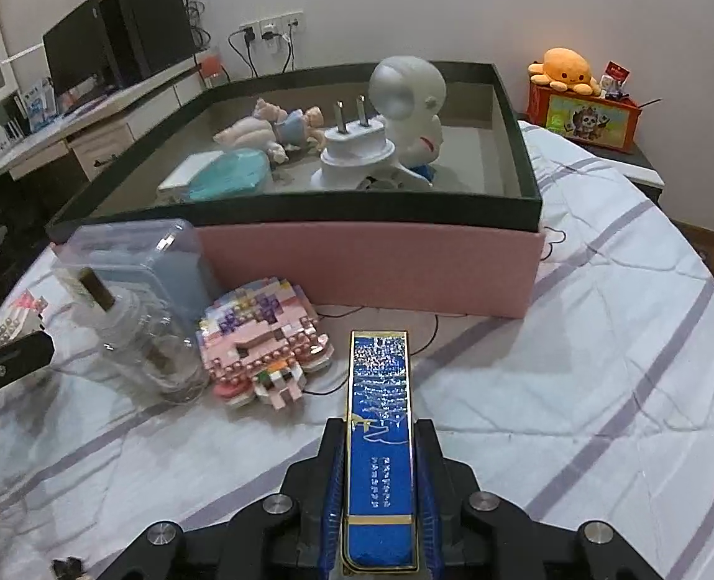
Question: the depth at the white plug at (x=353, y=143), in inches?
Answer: Close to 6.7 in.

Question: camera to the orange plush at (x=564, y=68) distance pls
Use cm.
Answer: Around 80.2 cm.

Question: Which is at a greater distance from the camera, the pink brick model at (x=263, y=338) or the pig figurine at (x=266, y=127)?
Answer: The pig figurine sits farther back.

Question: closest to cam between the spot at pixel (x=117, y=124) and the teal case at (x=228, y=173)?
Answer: Pretty sure it's the teal case at (x=228, y=173).

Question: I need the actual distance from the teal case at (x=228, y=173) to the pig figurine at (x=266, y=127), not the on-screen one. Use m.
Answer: About 0.066 m apart.

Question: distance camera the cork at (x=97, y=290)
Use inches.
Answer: Depth: 4.7 in.

